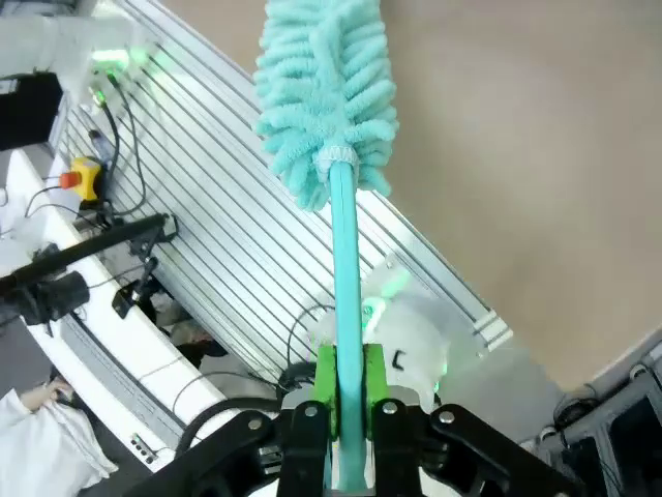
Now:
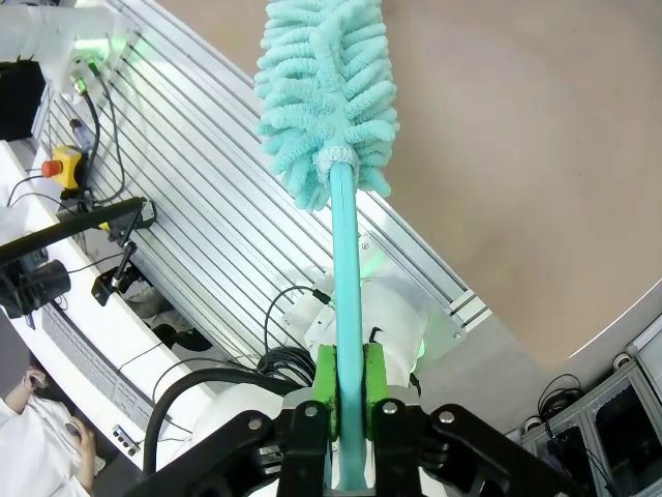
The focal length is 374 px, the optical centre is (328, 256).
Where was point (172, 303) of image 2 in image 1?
[192, 316]
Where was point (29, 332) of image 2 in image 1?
[47, 340]
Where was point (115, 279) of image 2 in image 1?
[136, 292]
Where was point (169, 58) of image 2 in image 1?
[189, 71]
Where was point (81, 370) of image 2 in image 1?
[100, 379]
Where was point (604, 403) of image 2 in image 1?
[619, 413]
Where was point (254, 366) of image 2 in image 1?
[276, 380]
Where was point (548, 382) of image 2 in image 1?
[564, 392]
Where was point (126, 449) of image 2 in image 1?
[144, 457]
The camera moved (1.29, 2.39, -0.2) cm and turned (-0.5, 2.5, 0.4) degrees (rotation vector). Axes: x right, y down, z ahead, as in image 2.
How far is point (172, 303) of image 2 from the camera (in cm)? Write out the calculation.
In image 1: (192, 316)
Lens distortion: too large to triangulate
Depth by eye ≈ 74.4 cm
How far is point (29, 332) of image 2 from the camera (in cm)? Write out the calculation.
In image 1: (47, 340)
Lens distortion: too large to triangulate
Depth by eye ≈ 84.5 cm
